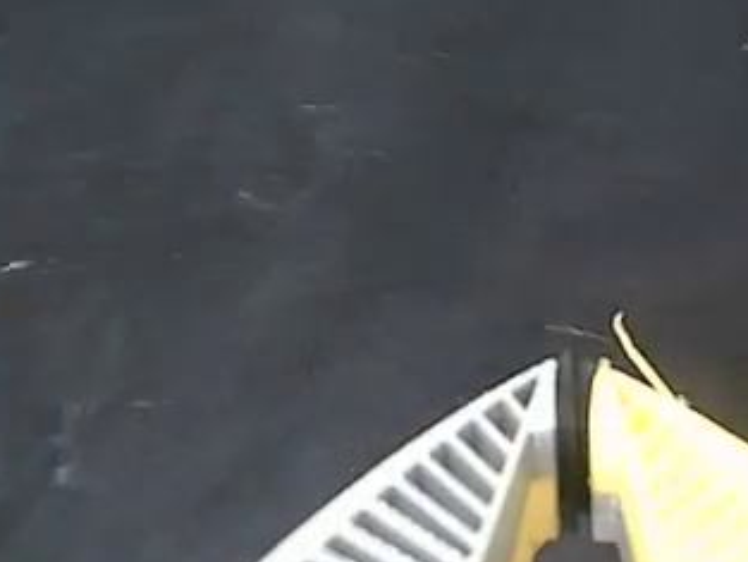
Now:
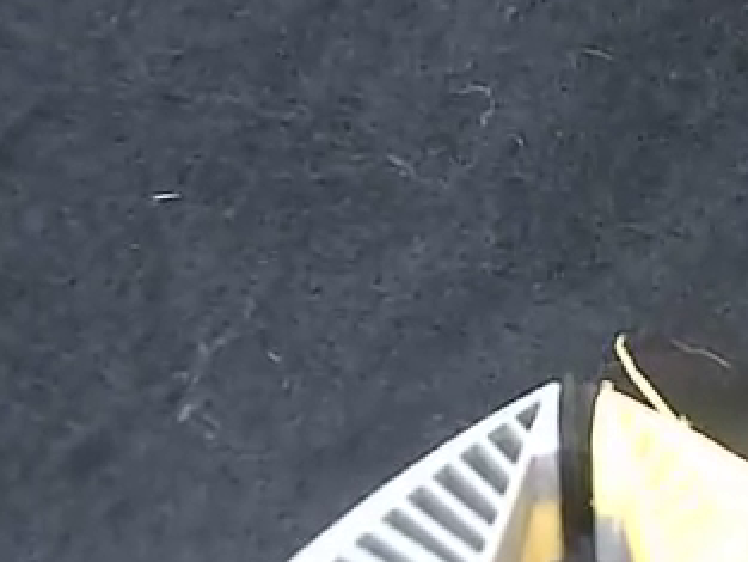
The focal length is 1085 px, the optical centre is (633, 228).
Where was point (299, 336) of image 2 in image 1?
[177, 379]
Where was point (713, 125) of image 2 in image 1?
[561, 109]
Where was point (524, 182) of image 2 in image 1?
[380, 194]
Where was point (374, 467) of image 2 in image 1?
[266, 497]
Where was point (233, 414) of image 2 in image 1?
[121, 467]
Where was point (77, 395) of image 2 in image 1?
out of view
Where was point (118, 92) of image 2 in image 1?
out of view
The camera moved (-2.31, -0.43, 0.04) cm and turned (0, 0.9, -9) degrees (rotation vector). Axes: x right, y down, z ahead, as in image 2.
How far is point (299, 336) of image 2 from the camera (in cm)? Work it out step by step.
Match in image 1: (177, 379)
Lens distortion: small
With the camera's turn undone = (177, 379) rotated by (0, -0.9, 9) degrees = (139, 305)
Parallax in x = 139 − 299 = -160 px
Pixels from centre = 139 − 633 = -494 px
Depth = (focal length × move right − pixels from centre × move ahead) / parallax = (1085 × (-2.31) − (-494) × 0.04) / (-160) = (-2506.35 − (-19.76)) / (-160) = -2486.59 / (-160) = 15.5 cm
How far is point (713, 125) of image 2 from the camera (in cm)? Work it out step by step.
Match in image 1: (561, 109)
Lens distortion: small
With the camera's turn undone = (561, 109) rotated by (0, -0.9, 9) degrees = (563, 98)
Parallax in x = 563 − 713 = -150 px
Pixels from centre = 563 − 633 = -70 px
Depth = (focal length × move right − pixels from centre × move ahead) / parallax = (1085 × (-2.31) − (-70) × 0.04) / (-150) = (-2506.35 − (-2.8)) / (-150) = -2503.55 / (-150) = 16.7 cm
